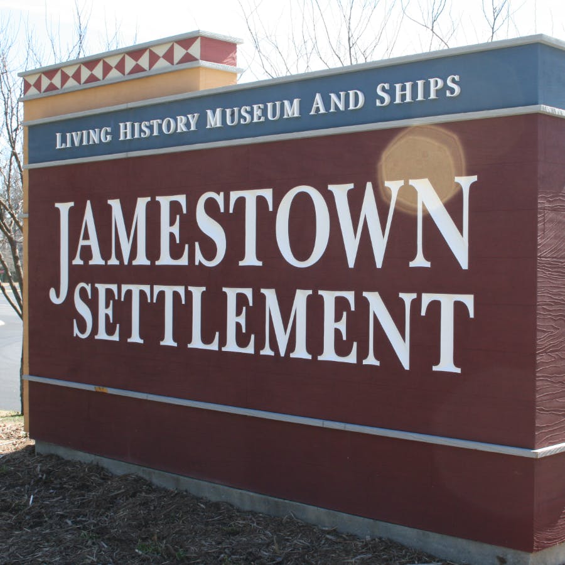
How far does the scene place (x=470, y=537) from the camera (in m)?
5.07

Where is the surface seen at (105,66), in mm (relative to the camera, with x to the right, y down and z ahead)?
(-1818, -2219, 8109)

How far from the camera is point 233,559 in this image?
17.9ft

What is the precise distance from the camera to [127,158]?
23.8 feet

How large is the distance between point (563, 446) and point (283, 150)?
9.56 ft

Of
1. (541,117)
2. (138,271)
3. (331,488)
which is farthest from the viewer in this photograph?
(138,271)

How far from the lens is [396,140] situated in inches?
213

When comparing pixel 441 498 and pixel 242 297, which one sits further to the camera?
pixel 242 297

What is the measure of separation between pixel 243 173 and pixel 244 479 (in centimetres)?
246

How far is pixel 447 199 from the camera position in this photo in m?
5.12

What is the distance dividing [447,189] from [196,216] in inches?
92.6

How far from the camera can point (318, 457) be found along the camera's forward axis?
19.2ft

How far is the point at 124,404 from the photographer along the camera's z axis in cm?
732

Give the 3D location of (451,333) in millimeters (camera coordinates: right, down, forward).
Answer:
(1090, 331, 5098)

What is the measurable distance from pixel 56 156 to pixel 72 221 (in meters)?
0.77

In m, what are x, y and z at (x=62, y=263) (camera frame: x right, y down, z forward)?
(-2.21, -0.19, 7.92)

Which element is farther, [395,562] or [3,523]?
[3,523]

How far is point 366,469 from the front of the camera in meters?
5.60

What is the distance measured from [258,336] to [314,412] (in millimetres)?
776

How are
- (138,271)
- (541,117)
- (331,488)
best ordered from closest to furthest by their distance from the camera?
(541,117) < (331,488) < (138,271)

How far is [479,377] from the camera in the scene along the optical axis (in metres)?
4.99

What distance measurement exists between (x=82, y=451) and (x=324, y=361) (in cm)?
322
